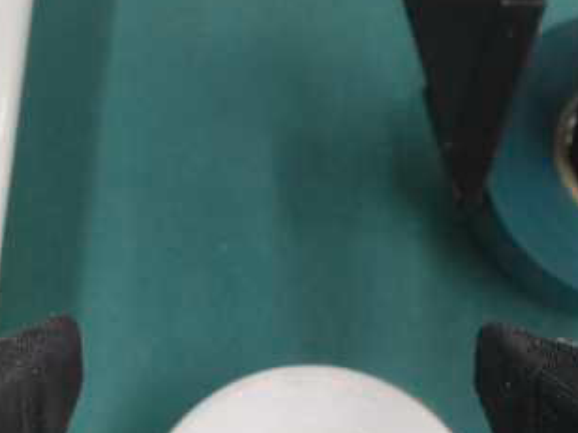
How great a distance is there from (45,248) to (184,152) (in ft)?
0.13

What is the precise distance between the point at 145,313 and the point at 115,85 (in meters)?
0.06

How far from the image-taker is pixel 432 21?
209 mm

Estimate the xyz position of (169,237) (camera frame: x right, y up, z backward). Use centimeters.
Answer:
(-2.7, -0.5, -27.4)

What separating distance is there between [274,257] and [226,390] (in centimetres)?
4.2

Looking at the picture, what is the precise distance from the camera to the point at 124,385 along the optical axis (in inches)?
10.32

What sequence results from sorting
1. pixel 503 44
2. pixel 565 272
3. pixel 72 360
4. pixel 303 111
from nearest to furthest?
pixel 72 360 → pixel 503 44 → pixel 565 272 → pixel 303 111

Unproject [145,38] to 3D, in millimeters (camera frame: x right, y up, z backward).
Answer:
(-34, 42, -287)

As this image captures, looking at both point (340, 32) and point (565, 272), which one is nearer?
point (565, 272)

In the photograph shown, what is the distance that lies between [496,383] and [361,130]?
0.14 meters

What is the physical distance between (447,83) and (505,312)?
77 millimetres

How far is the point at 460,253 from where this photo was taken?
0.28 m

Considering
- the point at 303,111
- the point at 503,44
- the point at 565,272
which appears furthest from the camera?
the point at 303,111

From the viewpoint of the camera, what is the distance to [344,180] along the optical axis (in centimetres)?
28.3

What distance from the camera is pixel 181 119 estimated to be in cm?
28.3

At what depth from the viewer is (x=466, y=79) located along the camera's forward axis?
0.724ft

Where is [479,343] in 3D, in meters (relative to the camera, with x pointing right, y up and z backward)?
(0.026, -0.018, -0.165)

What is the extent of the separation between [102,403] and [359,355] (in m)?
0.06

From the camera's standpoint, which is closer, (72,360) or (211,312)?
(72,360)

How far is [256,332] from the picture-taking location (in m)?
0.27

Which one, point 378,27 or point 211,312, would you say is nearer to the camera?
point 211,312

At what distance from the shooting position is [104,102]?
0.28m

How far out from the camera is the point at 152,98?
28.3 cm
